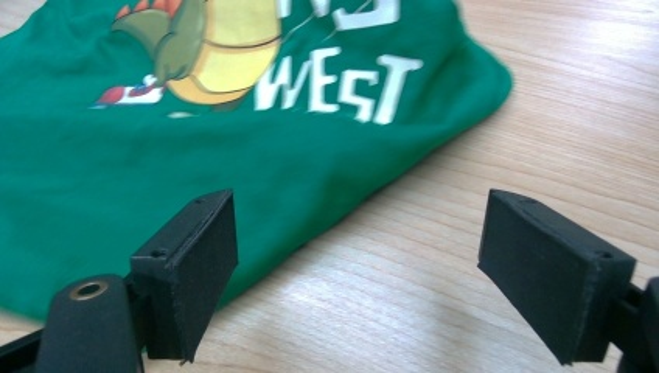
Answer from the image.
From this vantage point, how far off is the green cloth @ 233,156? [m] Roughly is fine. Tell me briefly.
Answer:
Roughly 0.15 m.
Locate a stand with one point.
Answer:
There isn't a stand in this view.
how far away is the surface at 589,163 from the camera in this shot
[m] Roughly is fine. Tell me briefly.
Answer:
About 0.15 m.
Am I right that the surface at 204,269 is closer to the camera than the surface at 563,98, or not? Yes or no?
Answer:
yes
